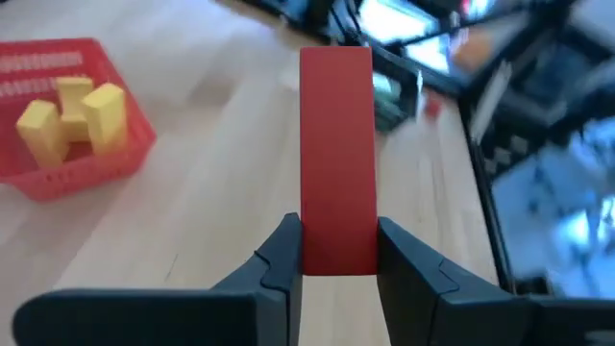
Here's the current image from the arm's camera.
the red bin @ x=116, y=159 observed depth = 10.9 inches
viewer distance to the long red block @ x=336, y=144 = 3.9 inches
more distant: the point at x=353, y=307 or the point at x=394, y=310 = the point at x=353, y=307
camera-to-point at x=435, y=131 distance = 23.2 inches
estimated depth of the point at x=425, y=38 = 23.1 inches
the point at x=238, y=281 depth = 2.4 inches
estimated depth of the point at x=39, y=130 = 10.0 inches
